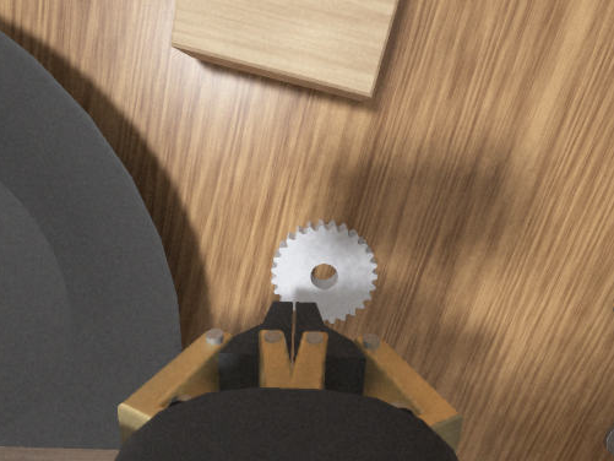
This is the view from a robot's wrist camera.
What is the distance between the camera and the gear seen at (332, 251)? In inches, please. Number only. 5
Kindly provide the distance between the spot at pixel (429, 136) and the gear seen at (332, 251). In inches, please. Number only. 2
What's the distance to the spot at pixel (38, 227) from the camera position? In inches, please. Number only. 5
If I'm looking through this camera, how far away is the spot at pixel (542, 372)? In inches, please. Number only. 6
